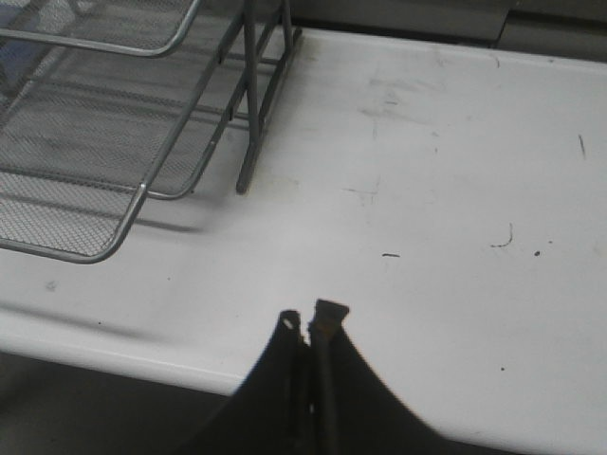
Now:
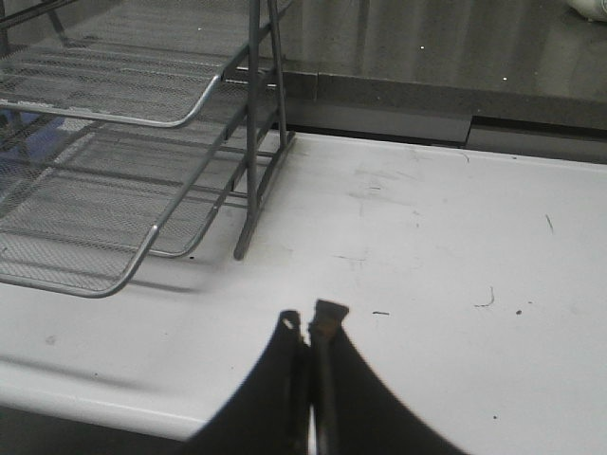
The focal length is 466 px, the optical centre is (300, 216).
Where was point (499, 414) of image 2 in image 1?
[507, 366]
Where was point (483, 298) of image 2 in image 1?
[500, 237]
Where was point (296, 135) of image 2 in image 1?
[303, 32]
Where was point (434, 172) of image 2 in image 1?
[459, 81]
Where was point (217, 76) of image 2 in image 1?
out of view
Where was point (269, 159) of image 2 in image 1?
[274, 68]
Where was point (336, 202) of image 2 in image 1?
[347, 121]
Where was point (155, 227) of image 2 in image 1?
[143, 185]
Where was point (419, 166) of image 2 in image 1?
[442, 73]
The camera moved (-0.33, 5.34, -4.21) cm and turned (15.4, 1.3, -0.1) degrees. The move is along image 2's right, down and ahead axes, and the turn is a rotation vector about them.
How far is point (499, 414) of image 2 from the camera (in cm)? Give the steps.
Same point in image 1: (507, 366)
Lens distortion: small
Corrected for the turn = (507, 366) rotated by (-15.4, -1.3, 0.1) degrees = (521, 519)
Parallax in y = 519 - 414 = 105 px
Pixels from centre = 519 - 216 = 303 px
Depth = (focal length * move down - pixels from centre * move ahead) / parallax = (466 * 5.34 - 303 * (-4.21)) / 105 = (2488.44 - (-1275.63)) / 105 = 3764.07 / 105 = 35.8 cm
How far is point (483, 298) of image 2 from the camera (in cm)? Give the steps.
Same point in image 1: (500, 237)
Lens distortion: small
Corrected for the turn = (500, 237) rotated by (-15.4, -1.3, 0.1) degrees = (497, 367)
Parallax in y = 367 - 298 = 69 px
Pixels from centre = 367 - 216 = 151 px
Depth = (focal length * move down - pixels from centre * move ahead) / parallax = (466 * 5.34 - 151 * (-4.21)) / 69 = (2488.44 - (-635.71)) / 69 = 3124.15 / 69 = 45.3 cm
